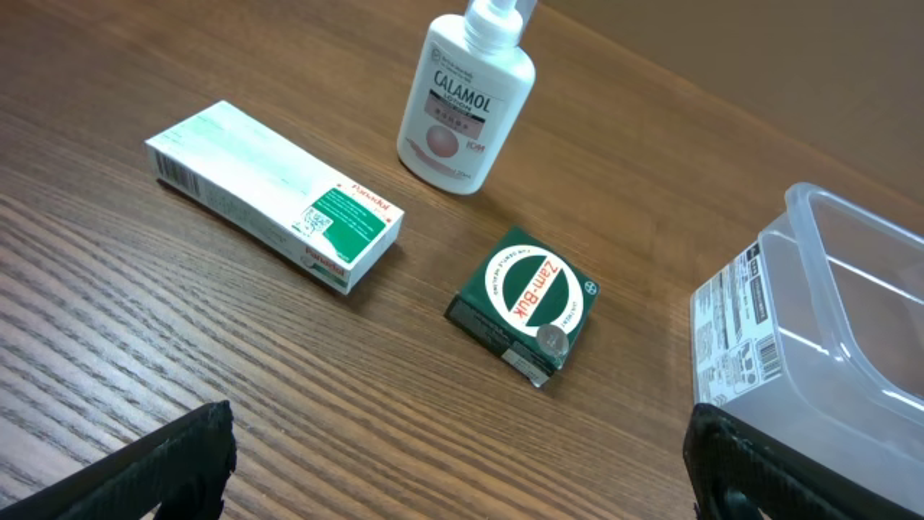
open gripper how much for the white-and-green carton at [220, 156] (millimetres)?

51 millimeters

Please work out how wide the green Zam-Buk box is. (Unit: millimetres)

61 millimeters

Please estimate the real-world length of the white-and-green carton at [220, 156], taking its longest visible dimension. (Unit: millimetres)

122 millimeters

